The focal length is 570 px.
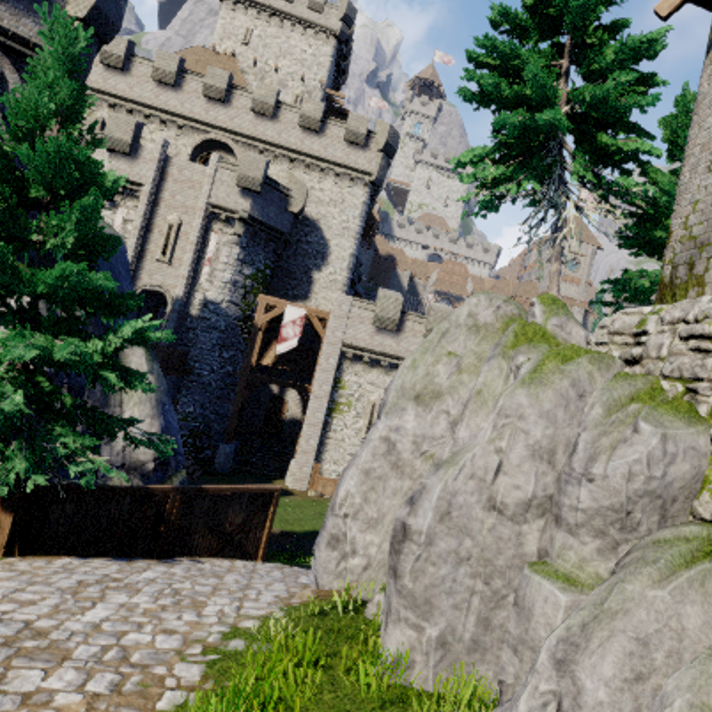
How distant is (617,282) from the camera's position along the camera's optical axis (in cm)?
1549

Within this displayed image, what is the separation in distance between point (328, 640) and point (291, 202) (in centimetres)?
3153

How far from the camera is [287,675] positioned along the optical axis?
5886 millimetres

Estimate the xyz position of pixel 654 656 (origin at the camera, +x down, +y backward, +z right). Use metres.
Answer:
(2.30, -4.03, 2.29)

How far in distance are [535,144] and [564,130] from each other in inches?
56.1

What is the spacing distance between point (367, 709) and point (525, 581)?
1985 millimetres

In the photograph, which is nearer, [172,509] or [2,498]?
[2,498]

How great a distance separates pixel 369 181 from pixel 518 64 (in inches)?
1000

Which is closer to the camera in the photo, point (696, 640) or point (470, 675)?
point (696, 640)

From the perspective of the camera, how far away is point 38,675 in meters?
5.47

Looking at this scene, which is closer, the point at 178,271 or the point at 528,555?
the point at 528,555

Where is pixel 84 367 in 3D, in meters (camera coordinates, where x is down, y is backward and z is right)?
(0.23, -11.47, -5.01)

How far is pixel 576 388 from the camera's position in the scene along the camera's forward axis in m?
6.85

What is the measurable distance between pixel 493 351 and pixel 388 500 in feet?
10.4

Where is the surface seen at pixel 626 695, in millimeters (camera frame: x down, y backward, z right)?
(2552, -3985, 2037)

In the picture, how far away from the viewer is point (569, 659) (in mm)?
4337

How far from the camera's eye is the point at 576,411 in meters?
6.71

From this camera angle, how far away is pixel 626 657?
4074 mm

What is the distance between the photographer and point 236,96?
124ft

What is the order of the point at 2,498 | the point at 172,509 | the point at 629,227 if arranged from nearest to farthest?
the point at 2,498 → the point at 172,509 → the point at 629,227

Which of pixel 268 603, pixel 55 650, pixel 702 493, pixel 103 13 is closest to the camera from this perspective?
pixel 702 493

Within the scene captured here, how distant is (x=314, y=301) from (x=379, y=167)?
32.8 ft

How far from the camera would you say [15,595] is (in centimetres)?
768
